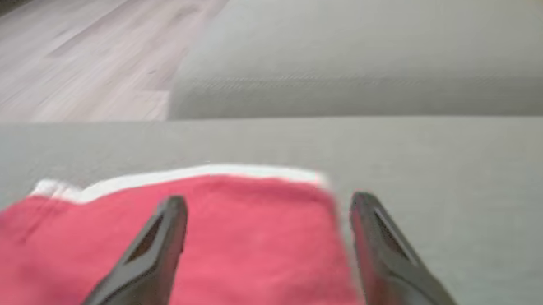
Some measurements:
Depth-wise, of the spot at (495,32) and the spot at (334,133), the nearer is the spot at (334,133).
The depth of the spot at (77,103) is 130.5 centimeters.
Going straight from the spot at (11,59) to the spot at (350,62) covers 173.4 centimeters.
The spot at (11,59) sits 171.9 centimeters from the camera.
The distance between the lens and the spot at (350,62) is 50.8 centimeters.
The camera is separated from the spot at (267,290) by 15.8 centimeters.
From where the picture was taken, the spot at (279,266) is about 16.5 centimeters away.
